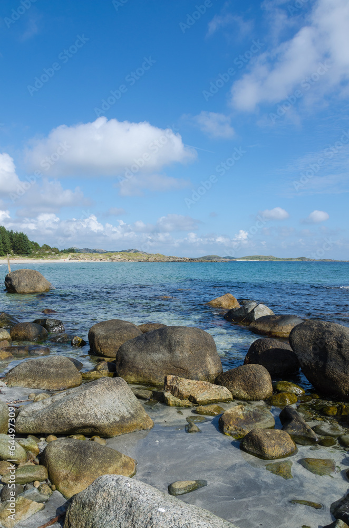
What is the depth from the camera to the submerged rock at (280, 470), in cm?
427.3
